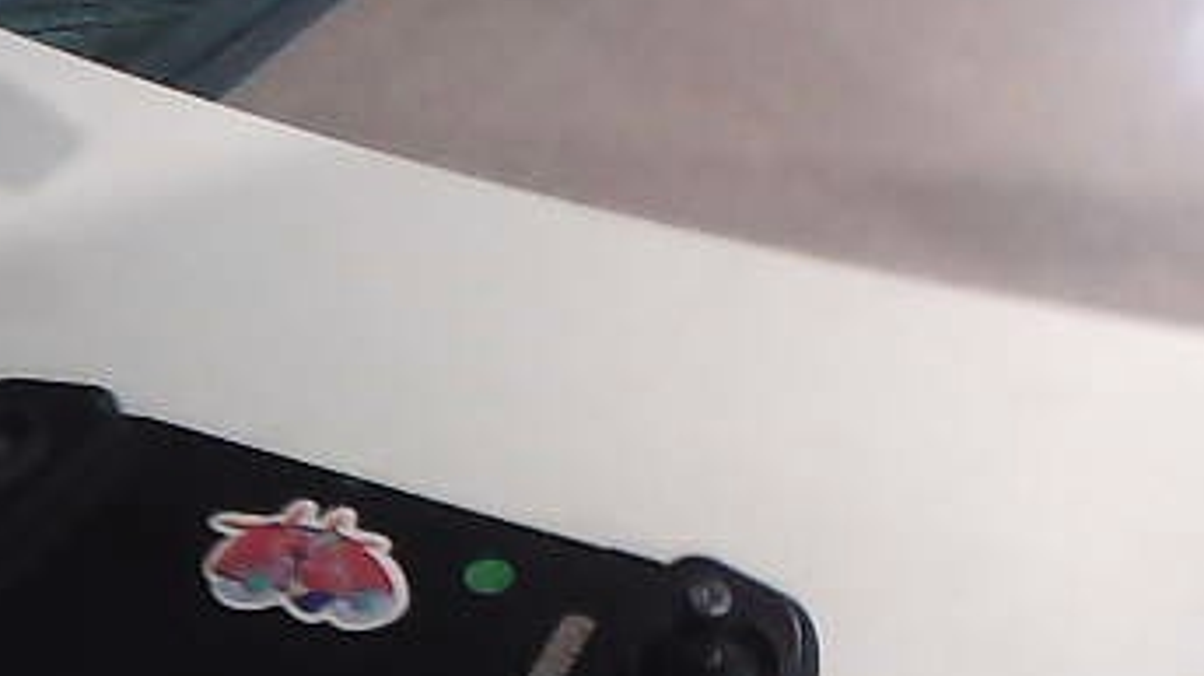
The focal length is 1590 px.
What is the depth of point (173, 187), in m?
0.502
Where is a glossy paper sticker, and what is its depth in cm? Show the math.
Position in the image: (309, 558)
Edges: (213, 548), (404, 577)
Size in pixels = sqrt((404 - 213)^2 + (577 - 548)^2) = 193 px
Real size ≈ 4.1 cm
Distance = focal length * real size / size in pixels = 1590 * 4.1 / 193 = 33.8 cm
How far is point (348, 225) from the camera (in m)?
0.483
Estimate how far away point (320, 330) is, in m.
0.443
